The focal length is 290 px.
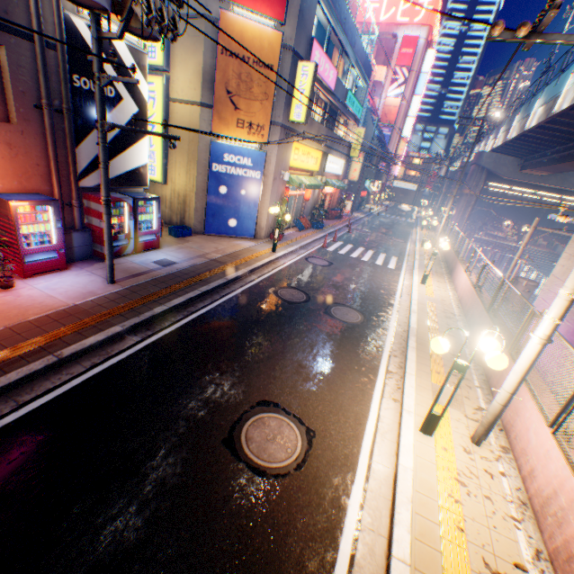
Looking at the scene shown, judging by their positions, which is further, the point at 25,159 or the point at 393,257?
the point at 393,257

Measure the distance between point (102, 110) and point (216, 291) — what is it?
5.55 meters

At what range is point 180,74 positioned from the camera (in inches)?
490

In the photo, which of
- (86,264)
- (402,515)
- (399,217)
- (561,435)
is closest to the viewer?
(402,515)

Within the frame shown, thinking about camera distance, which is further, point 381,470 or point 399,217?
point 399,217

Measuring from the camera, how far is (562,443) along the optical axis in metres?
4.20

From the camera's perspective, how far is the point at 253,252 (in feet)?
45.1

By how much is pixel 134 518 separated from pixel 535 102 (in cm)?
3004

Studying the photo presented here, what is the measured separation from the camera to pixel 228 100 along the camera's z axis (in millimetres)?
12574

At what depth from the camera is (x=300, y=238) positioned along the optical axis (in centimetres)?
1799

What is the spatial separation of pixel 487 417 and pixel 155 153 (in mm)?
15801

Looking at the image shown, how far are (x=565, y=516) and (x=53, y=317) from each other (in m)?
9.67

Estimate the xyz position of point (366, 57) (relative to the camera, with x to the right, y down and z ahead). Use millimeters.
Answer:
(6229, -17944, 22488)

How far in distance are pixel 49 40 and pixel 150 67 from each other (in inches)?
243

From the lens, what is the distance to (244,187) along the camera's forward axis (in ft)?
47.2

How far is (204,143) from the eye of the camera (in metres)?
13.2

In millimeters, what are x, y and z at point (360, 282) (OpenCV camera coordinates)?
(3369, -181, 13202)

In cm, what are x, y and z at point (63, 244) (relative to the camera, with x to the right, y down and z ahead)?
(-648, -124, 835)

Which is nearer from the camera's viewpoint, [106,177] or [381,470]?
[381,470]

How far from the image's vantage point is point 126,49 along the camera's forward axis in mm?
8888

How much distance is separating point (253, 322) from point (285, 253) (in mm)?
6928

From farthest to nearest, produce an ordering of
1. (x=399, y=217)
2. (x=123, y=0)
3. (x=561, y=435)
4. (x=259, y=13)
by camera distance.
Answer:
1. (x=399, y=217)
2. (x=259, y=13)
3. (x=123, y=0)
4. (x=561, y=435)

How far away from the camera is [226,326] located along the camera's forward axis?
7907 millimetres
